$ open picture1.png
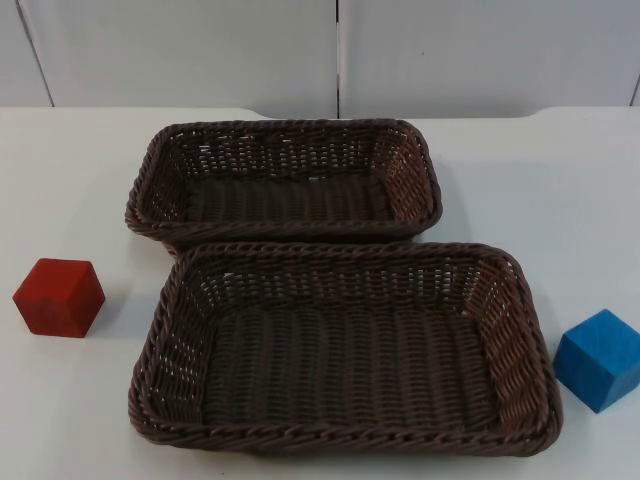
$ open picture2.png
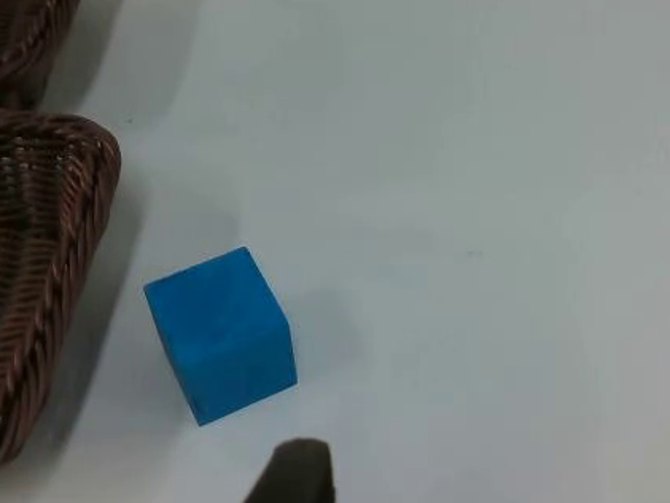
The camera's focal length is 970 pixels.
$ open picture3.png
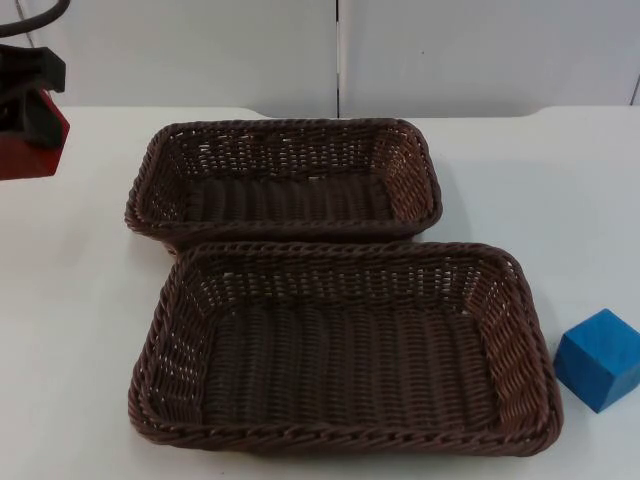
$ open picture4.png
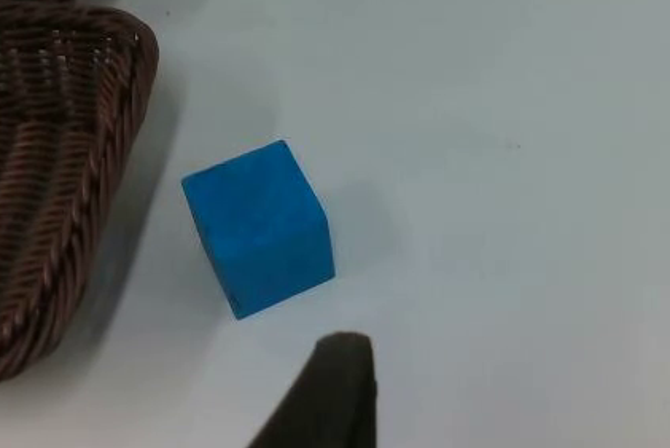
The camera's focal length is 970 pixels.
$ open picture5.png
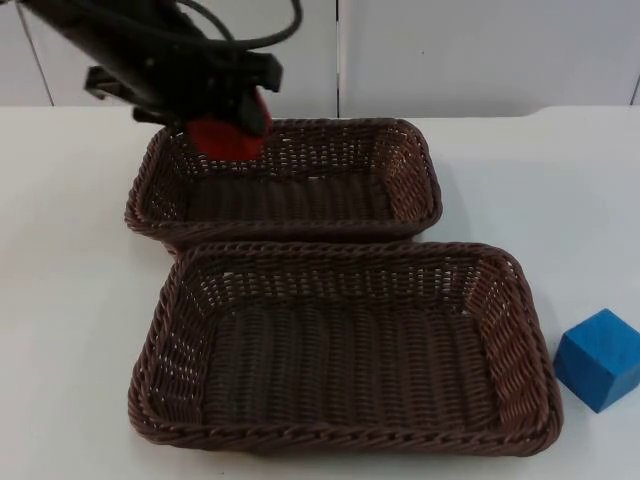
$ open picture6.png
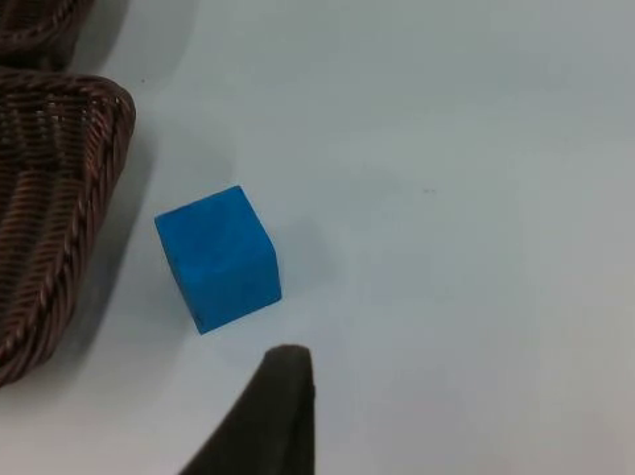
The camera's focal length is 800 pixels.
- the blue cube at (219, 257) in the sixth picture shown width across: 0.051 m
